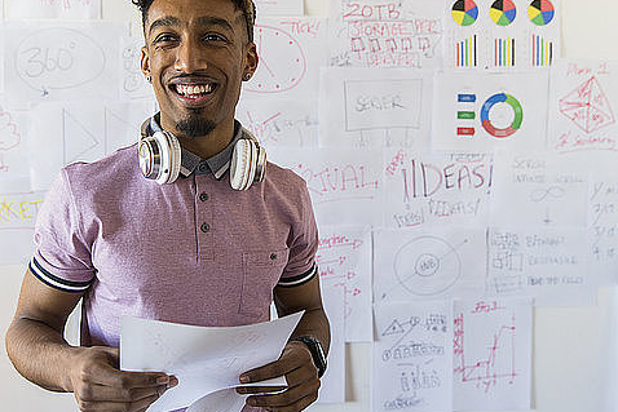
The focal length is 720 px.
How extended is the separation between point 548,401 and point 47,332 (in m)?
1.68

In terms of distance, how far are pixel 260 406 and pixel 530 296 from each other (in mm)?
1363

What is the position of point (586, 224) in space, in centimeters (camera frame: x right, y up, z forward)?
(84, -5, 222)

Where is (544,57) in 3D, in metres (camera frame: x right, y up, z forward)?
(0.70, 0.44, 2.16)

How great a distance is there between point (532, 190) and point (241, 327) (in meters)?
1.44

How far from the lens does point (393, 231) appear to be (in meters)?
2.14

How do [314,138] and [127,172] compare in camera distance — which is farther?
[314,138]

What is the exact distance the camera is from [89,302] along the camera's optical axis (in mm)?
1156

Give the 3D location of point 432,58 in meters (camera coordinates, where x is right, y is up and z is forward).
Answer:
(0.36, 0.43, 2.11)

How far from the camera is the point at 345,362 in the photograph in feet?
6.99

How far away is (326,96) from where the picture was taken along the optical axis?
6.78 feet

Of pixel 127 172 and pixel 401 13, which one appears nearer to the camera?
pixel 127 172

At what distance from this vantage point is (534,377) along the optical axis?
7.37 feet

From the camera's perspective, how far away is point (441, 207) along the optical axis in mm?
2149

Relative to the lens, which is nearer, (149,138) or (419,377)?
(149,138)

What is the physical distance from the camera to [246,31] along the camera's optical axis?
1.21m

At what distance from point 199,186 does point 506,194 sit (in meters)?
1.28

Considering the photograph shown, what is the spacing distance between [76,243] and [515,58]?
1519 mm

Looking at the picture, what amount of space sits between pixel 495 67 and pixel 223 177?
1.25 m

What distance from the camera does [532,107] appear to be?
2165 mm

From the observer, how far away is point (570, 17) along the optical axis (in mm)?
2166
